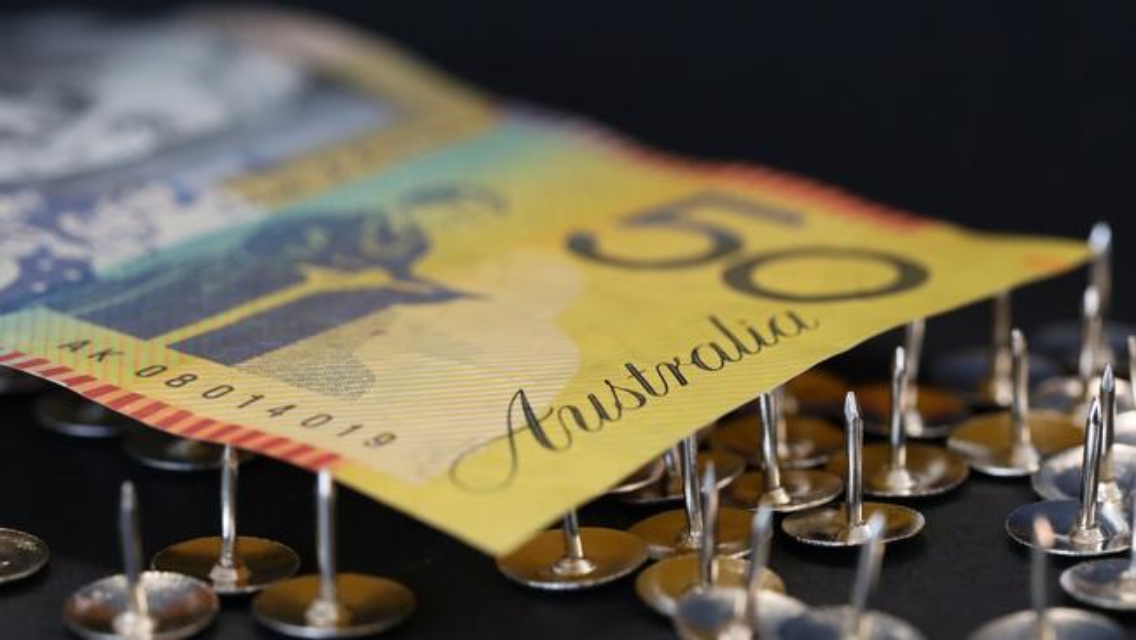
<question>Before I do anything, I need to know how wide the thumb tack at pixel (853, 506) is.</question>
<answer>Around 0.009 meters.</answer>
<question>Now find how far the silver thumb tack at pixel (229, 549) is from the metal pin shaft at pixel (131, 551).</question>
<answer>Around 0.011 meters.</answer>
